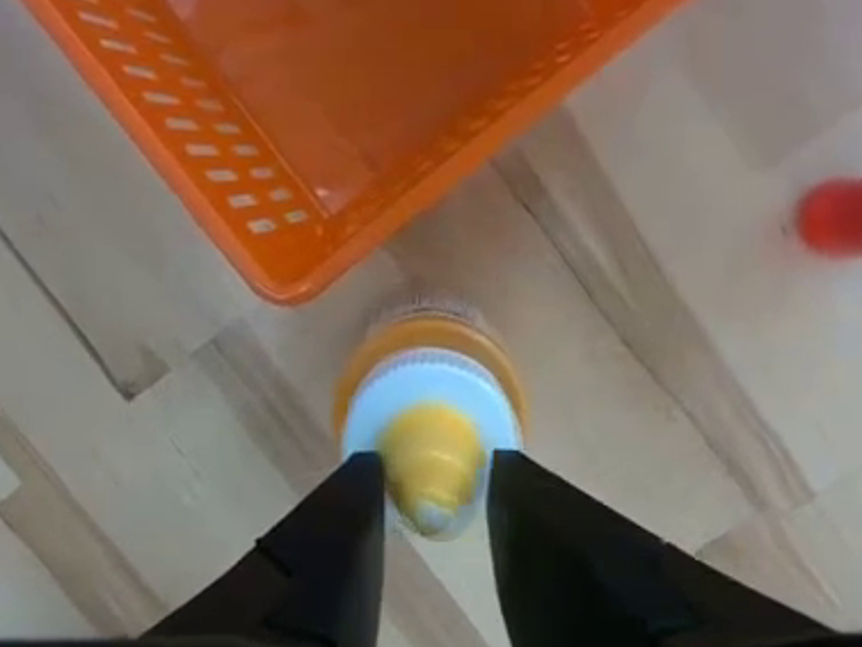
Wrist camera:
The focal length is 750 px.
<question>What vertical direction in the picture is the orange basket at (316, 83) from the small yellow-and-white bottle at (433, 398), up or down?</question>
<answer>Up.</answer>
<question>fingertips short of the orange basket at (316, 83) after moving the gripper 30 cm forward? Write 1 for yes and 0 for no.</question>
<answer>0</answer>
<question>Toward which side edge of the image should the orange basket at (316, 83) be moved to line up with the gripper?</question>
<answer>Right.</answer>
